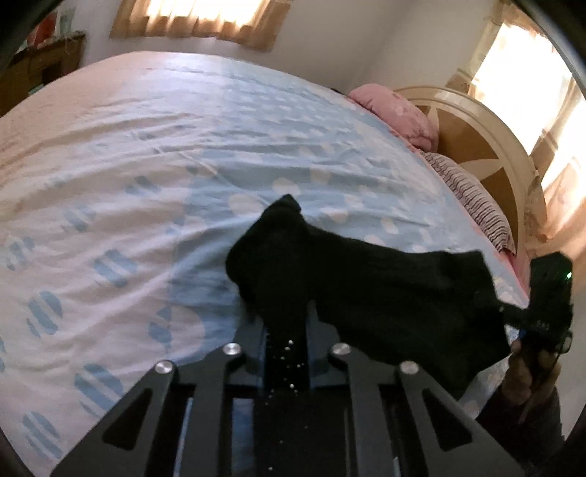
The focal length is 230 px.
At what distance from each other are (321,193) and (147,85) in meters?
0.41

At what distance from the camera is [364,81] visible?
5.360ft

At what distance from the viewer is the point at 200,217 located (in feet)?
0.50

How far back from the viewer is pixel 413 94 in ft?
3.74

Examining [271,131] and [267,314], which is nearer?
[267,314]

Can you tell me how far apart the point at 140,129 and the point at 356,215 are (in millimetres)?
270

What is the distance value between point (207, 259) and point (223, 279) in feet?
0.06

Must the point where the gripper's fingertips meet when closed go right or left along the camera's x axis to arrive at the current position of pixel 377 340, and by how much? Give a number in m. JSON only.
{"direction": "right", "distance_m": 0.062}

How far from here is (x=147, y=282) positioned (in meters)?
0.11

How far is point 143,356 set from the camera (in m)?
0.08

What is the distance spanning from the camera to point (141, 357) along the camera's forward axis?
8.3 cm

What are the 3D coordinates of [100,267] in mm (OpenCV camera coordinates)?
(-110, 11, 98)

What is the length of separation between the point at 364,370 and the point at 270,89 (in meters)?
0.66

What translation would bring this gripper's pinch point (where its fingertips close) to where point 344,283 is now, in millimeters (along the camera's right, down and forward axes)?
(40, -10, 21)

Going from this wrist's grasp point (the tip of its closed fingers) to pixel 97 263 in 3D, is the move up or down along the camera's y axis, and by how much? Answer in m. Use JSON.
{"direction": "up", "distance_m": 0.026}

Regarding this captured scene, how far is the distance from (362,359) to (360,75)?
2369 mm

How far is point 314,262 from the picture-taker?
0.15 metres

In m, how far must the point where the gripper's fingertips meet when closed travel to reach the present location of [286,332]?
0.03

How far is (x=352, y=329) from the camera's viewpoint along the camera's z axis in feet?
0.45

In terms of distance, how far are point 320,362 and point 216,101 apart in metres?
0.41

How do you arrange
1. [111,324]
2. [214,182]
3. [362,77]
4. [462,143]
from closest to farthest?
[111,324] → [214,182] → [462,143] → [362,77]

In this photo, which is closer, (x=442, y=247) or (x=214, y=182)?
(x=214, y=182)

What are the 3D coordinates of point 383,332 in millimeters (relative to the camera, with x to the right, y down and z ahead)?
(68, 59, 140)

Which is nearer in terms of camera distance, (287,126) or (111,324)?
(111,324)

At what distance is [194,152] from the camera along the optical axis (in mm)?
195

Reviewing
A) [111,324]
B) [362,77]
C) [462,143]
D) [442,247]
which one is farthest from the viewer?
[362,77]

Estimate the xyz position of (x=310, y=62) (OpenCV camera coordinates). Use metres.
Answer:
(0.205, -1.682, 1.508)
